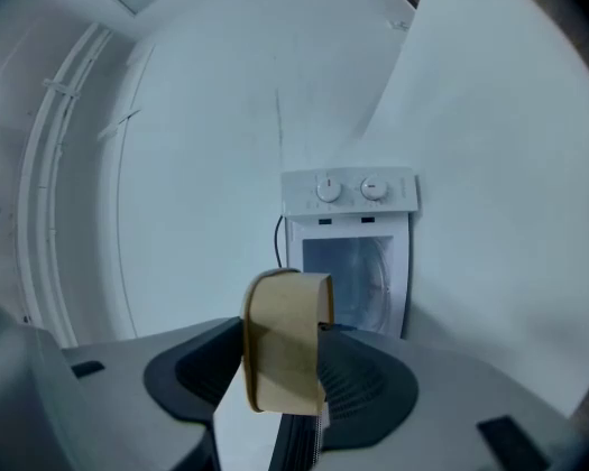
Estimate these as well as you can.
Which is the more distant of the container at (282, 341) and the spot at pixel (404, 219)? Answer in a sentence.
=> The spot at pixel (404, 219) sits farther back.
closest to cam between the spot at pixel (227, 260) and the spot at pixel (352, 148)? Answer in a sentence.
=> The spot at pixel (352, 148) is closer.
Is it the spot at pixel (158, 234) or the spot at pixel (277, 89) that's closer to the camera? Tell me briefly.
=> Should be the spot at pixel (277, 89).
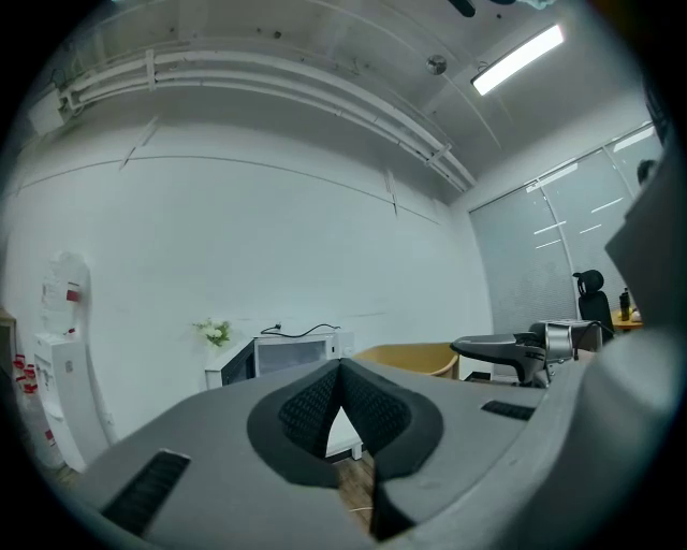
Which is the more distant of the container at (413, 358) and the microwave at (284, 353)? Answer in a sentence.
=> The microwave sits farther back.
closest to cam between the spot at pixel (471, 265) and the spot at pixel (309, 265)? Answer in a sentence.
=> The spot at pixel (309, 265) is closer.
Is it the spot at pixel (357, 211) or the spot at pixel (433, 250) that's closer to the camera? Tell me briefly.
=> Should be the spot at pixel (357, 211).
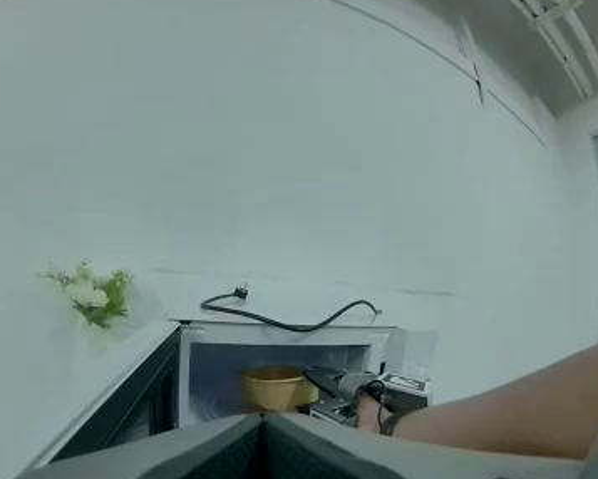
Which is the more distant of the container at (275, 389) and the spot at pixel (76, 191)? Answer in a sentence.
=> The spot at pixel (76, 191) sits farther back.
closest to cam between the spot at pixel (200, 104) and the spot at pixel (377, 262)? Answer in a sentence.
=> The spot at pixel (200, 104) is closer.
Is it the spot at pixel (121, 312) or the spot at pixel (188, 364) that's closer to the camera? Tell me briefly.
=> Should be the spot at pixel (188, 364).
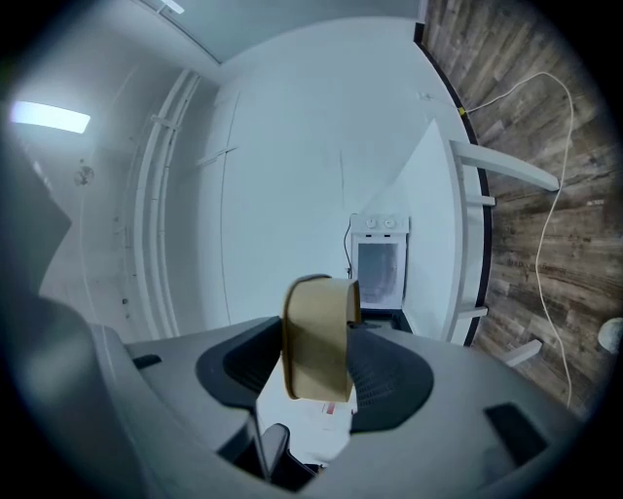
Which is the more distant of the tan container at (316, 335) and the spot at pixel (228, 264)? Answer in a sentence.
=> The spot at pixel (228, 264) sits farther back.
closest to cam between the spot at pixel (394, 149) and the spot at pixel (199, 134)? Answer in a sentence.
=> The spot at pixel (394, 149) is closer.
Is it the spot at pixel (192, 270) or the spot at pixel (380, 307) that's closer to the camera? Tell me briefly.
=> Should be the spot at pixel (380, 307).
